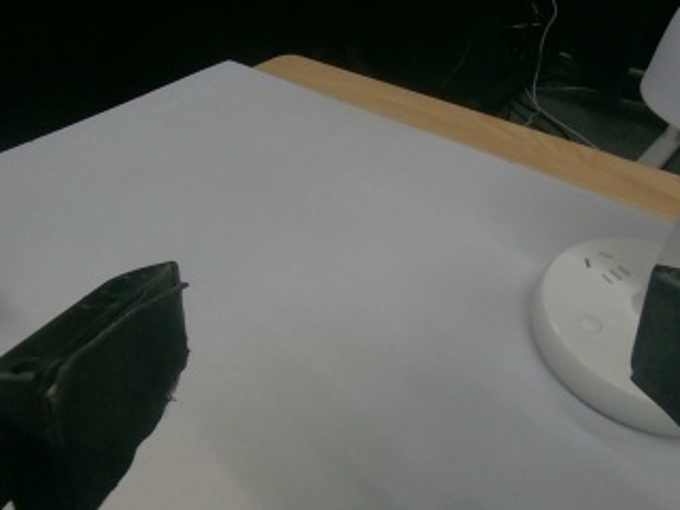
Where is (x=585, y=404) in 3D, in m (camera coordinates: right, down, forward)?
(0.126, 0.077, 0.230)

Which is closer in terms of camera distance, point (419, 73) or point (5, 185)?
point (5, 185)

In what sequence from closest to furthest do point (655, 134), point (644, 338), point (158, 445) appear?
point (644, 338) < point (158, 445) < point (655, 134)

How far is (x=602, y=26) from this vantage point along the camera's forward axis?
5.525ft

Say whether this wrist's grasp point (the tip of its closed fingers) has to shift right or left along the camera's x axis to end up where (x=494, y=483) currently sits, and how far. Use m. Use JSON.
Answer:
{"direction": "right", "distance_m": 0.057}

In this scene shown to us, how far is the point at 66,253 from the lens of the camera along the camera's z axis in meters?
0.347

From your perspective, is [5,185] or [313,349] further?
[5,185]

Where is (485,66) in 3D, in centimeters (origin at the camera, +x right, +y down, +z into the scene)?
(50.4, -65.1, 157.1)

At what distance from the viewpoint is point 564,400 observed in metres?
0.233

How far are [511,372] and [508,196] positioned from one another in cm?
16.0

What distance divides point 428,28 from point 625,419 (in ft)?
4.744

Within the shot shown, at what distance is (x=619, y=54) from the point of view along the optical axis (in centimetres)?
169.3

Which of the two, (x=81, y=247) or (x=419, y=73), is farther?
(x=419, y=73)

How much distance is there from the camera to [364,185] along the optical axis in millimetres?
381

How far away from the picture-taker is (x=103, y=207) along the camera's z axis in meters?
0.386

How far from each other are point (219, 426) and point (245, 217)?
0.557ft

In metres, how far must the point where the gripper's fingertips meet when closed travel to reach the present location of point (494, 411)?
0.155

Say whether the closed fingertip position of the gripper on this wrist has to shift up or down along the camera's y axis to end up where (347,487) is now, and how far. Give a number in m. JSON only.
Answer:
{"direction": "down", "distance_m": 0.101}

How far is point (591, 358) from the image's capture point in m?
0.217

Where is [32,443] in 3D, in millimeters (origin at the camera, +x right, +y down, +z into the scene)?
(-36, 22, 56)

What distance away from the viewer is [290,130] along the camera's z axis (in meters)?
0.456

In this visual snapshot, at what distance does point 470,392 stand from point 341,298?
9.8 cm

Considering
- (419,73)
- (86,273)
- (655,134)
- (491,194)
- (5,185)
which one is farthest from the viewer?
(655,134)

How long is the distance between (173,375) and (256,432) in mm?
172

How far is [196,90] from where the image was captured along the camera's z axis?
0.539 meters

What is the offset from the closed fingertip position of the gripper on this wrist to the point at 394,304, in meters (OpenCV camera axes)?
(0.020, 0.025, 0.176)

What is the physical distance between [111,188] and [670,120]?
400mm
